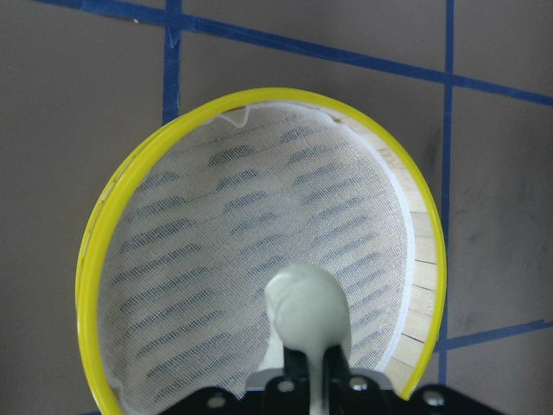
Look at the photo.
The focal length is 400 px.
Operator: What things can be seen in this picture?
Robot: A round yellow-rimmed container with a pale mesh liner, a blurry white rounded shape, and dark gripper parts with screws.
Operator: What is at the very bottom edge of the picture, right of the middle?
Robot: Black gripper parts with screws
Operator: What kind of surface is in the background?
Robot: A grey surface with blue lines
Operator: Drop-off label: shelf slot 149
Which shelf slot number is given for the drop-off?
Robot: Slot 149
Operator: What's nearer the camera in this picture, the point seen at (305, 313) or the point at (147, 374)?
Robot: The point seen at (305, 313)
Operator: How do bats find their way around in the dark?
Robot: Many bats make high-pitched calls and listen for the echoes.
